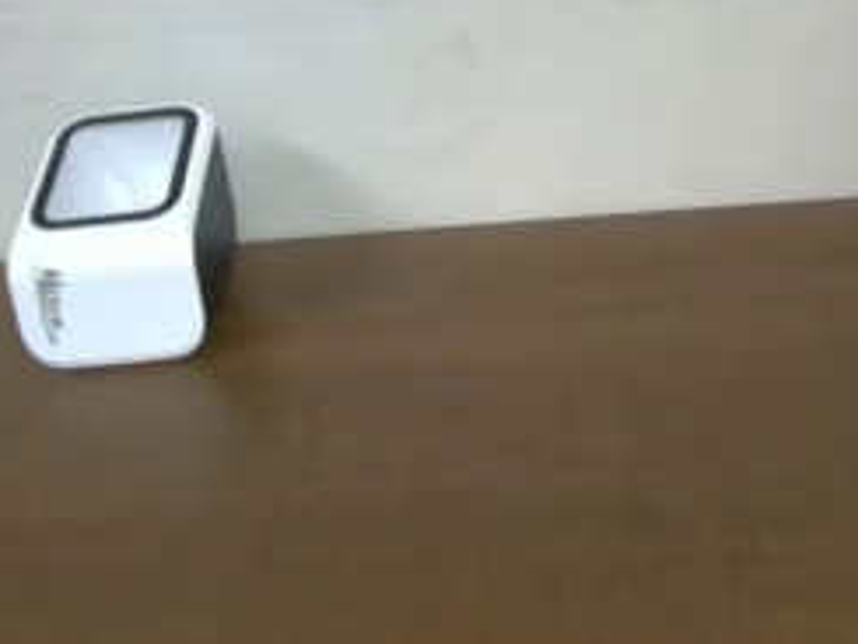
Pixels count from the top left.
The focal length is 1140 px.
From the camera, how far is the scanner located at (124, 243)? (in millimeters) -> about 520 millimeters
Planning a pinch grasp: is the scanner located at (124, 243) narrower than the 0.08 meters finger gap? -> no
